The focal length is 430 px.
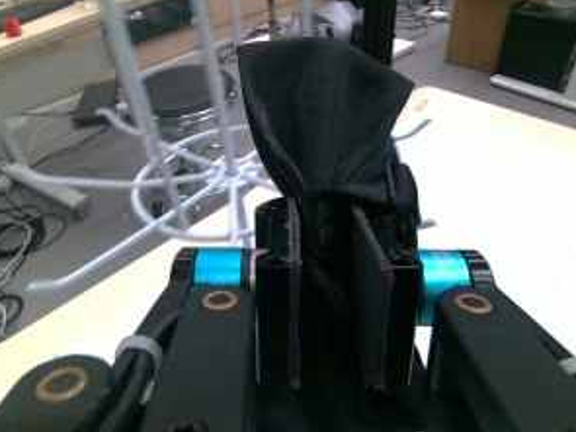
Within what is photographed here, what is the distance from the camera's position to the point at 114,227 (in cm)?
150.5

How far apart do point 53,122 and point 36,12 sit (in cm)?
100.5

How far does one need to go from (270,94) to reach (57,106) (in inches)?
101.09

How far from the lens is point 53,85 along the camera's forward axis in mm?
1647

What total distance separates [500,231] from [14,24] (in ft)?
4.192

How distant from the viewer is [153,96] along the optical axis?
1.206 m

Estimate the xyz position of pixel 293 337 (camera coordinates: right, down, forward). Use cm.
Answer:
(0.1, 2.2, 7.8)

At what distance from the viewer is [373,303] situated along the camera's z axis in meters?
0.076

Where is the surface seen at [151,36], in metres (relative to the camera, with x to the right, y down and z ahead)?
(-0.809, -1.062, 2.474)

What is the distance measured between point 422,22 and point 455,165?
270.6 centimetres

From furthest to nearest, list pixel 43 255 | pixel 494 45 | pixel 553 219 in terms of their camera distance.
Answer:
pixel 494 45
pixel 43 255
pixel 553 219

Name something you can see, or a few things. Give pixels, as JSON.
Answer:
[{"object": "black bow tie", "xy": [325, 126]}]

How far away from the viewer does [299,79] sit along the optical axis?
3.41 inches

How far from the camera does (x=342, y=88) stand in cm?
8.8

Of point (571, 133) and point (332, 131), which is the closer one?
point (332, 131)

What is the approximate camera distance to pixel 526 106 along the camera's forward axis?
1.959 metres

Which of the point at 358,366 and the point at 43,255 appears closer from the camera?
the point at 358,366

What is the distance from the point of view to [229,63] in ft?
8.137
